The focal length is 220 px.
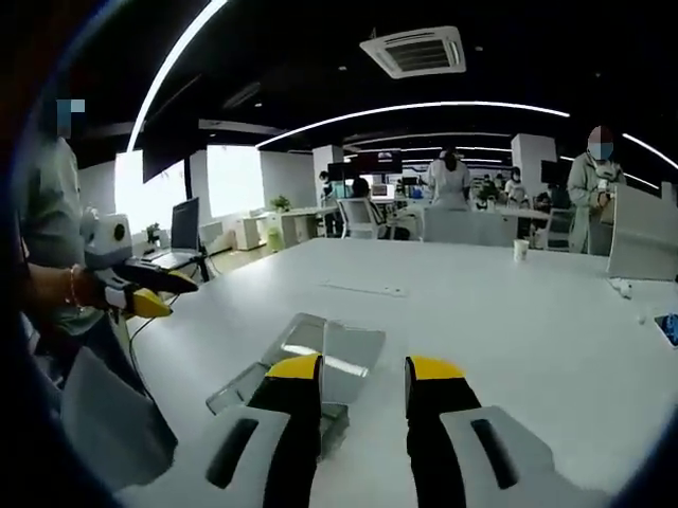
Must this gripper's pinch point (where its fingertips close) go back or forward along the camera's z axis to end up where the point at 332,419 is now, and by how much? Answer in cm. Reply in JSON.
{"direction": "forward", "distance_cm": 7.0}

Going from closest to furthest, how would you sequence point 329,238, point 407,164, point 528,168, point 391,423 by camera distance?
point 391,423 < point 329,238 < point 528,168 < point 407,164

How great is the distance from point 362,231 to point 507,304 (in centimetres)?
206.3

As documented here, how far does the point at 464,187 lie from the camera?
2150mm

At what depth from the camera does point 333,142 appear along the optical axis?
558.5cm

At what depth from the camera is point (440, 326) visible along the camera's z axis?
1.401 ft

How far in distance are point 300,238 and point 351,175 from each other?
162.5 centimetres

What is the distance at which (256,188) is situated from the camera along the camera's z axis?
4.913 m

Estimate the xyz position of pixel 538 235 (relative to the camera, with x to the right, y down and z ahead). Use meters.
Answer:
(2.194, -0.262, 1.996)

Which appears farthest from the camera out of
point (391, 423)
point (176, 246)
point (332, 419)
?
point (176, 246)

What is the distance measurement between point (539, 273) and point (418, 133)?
5.336 metres

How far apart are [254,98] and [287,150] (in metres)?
2.829

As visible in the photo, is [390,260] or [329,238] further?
[329,238]

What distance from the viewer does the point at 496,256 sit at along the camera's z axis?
2.684 ft

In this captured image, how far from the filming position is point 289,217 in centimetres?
417.2

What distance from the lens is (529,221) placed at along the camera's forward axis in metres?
2.233

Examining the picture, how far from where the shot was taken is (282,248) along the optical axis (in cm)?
412.4

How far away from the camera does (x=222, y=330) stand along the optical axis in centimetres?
44.8

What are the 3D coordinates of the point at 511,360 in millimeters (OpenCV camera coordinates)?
(269, 178, 286)

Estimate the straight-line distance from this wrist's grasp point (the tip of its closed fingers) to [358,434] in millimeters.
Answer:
185

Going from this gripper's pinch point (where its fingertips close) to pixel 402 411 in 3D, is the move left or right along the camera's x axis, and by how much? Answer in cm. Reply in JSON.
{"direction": "right", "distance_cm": 5.1}

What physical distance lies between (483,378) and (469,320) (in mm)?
177

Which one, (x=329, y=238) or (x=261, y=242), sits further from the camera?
(x=261, y=242)

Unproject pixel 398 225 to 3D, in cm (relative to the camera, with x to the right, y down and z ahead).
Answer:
(54.5, -39.3, 273.7)

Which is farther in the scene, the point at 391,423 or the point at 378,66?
the point at 378,66

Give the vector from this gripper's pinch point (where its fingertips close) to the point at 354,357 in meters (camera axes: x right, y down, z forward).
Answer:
(-0.012, 0.085, 0.164)

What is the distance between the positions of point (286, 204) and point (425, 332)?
4.533m
